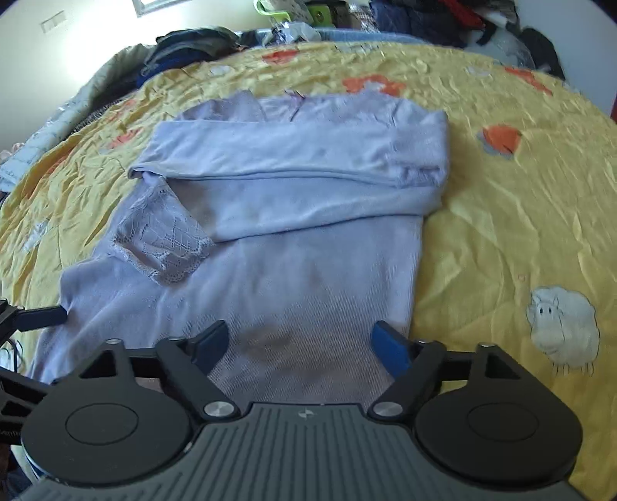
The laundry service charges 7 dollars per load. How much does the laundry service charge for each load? It charges 7 dollars per load.
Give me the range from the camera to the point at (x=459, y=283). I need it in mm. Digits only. 165
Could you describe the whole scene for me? A bed covered in a yellow printed spread has a light purple garment laid out on it, with its upper part folded over. Piles of clothes and other items sit along the far edges of the bed. Black gripper parts reach in from the bottom and left of the view.
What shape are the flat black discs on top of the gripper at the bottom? Round, like circles
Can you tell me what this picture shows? A pale lavender garment lies partly folded on a yellow bedspread, with a black robotic gripper in the foreground.
